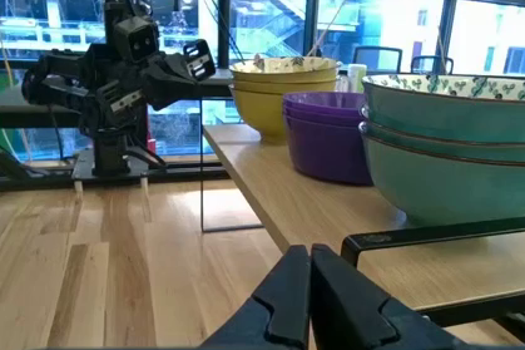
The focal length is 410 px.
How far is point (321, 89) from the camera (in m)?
0.410
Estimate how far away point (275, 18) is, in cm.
353.1
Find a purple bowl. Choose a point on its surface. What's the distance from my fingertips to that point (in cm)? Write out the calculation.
Where the fingertips would meet: pixel (311, 259), depth ≈ 10.9 cm
Purple bowl: pixel (325, 146), depth ≈ 31.8 cm
Forward = object depth − fingertip depth = 31.8 − 10.9 = 20.9 cm
Right of the fingertips ≈ 3.1 cm
Down from the fingertips ≈ -5.3 cm
Straight-line distance = √(forward² + right² + down²) = √(20.9² + 3.1² + (-5.3)²) = 21.8 cm
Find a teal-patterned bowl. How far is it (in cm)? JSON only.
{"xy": [445, 107], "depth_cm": 19.1}
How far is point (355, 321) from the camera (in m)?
0.064
